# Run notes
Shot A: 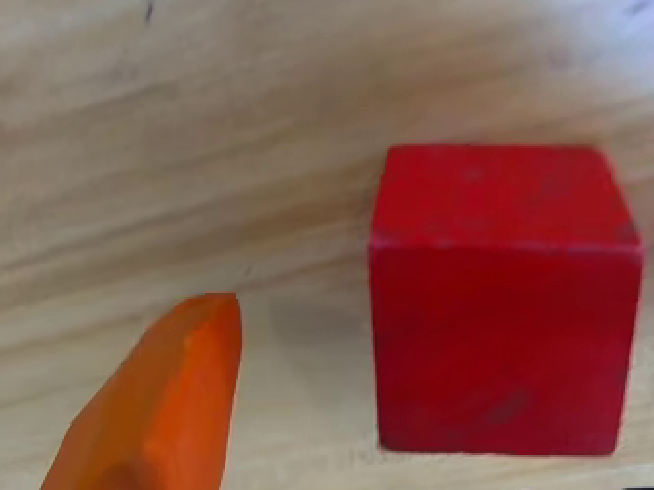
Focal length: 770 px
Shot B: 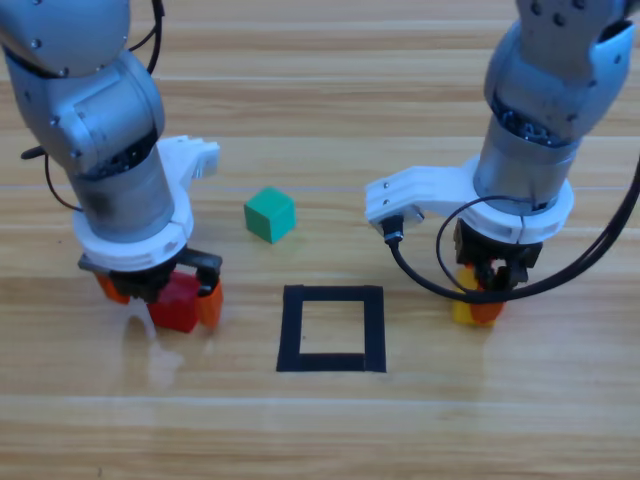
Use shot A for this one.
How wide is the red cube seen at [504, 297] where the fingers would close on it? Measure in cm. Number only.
3.8
